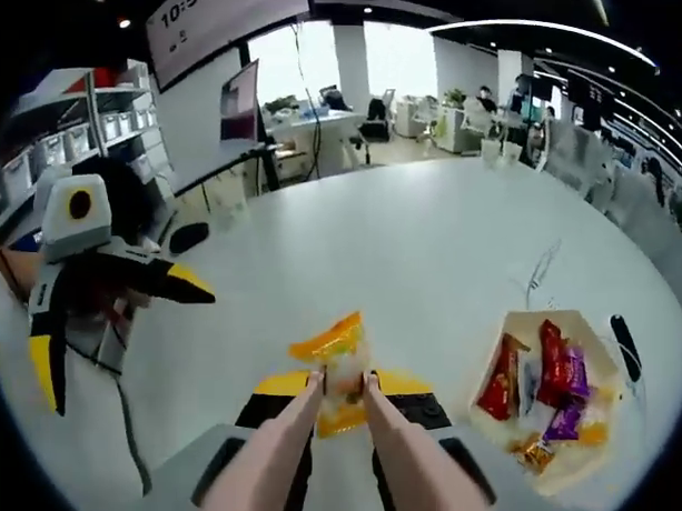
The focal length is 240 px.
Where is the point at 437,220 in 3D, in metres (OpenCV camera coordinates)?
(0.170, -0.062, 0.387)

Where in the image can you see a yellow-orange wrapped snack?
(338,363)

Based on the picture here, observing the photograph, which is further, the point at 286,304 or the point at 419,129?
the point at 419,129

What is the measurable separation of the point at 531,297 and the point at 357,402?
0.274m

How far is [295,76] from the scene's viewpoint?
332.8 cm

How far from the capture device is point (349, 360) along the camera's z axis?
0.389 feet

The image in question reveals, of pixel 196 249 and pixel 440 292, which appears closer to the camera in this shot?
pixel 440 292

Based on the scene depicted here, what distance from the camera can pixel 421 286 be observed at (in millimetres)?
278

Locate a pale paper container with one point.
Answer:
[599, 361]

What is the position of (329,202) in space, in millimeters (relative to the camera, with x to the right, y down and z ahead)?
(-23, -108, 471)

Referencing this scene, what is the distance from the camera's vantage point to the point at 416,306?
25.5 cm

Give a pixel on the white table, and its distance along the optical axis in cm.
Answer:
[428, 241], 34.2 cm

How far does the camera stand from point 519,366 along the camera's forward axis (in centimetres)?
14.9

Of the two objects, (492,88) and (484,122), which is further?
(492,88)

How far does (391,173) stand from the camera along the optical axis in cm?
57.1

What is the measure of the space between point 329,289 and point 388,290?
72 millimetres

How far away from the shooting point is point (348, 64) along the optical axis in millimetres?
3435

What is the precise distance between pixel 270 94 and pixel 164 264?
4.524 meters

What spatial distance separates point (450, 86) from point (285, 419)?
5989 millimetres

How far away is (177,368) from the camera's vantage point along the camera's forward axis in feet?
0.683

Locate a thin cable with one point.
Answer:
[540, 270]
